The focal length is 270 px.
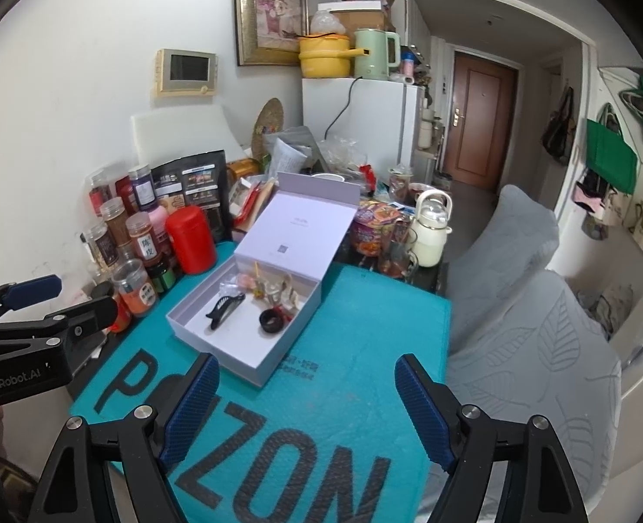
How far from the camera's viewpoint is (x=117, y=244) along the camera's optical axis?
0.484 meters

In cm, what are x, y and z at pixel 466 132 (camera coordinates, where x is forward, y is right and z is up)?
(307.3, 205.7, 185.5)

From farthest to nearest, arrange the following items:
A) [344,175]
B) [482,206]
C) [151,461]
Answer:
[482,206] > [344,175] > [151,461]

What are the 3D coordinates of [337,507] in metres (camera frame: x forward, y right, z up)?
(0.243, 0.028, -0.323)

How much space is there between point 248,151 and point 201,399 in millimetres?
927

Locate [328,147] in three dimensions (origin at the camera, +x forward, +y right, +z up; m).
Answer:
(0.873, 0.027, 0.398)

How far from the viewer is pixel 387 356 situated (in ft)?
1.467

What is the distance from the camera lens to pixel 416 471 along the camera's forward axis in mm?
278

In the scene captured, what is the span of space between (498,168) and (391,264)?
3746 mm

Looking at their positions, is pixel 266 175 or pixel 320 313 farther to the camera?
pixel 266 175

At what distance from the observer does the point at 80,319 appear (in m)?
0.094

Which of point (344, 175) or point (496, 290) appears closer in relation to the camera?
point (496, 290)

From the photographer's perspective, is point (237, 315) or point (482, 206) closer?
point (237, 315)

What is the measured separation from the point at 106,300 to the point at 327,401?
0.358 meters

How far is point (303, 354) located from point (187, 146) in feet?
2.190

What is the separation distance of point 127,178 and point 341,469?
792 mm

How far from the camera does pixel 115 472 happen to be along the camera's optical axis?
23.2 centimetres

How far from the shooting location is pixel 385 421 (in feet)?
1.150

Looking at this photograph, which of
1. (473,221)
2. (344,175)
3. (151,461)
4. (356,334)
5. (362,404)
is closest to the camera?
(151,461)

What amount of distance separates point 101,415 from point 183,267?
41.2 centimetres

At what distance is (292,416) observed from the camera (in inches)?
14.13

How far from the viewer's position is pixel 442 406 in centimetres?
7.7

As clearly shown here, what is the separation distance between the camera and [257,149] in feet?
2.702
